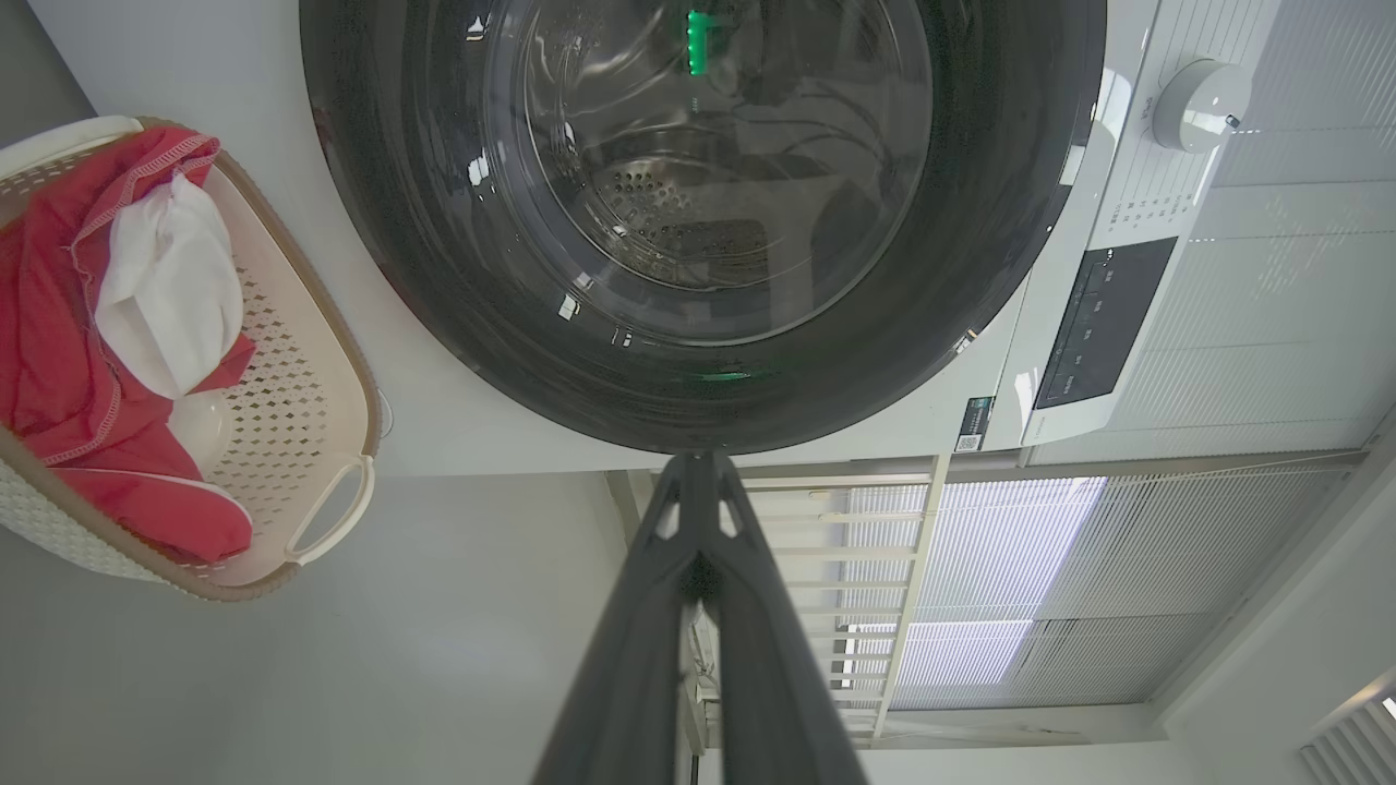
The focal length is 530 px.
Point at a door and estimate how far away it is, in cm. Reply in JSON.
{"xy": [436, 317], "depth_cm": 40.5}
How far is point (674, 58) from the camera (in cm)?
37.5
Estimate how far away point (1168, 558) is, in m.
1.630
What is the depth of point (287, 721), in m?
0.512
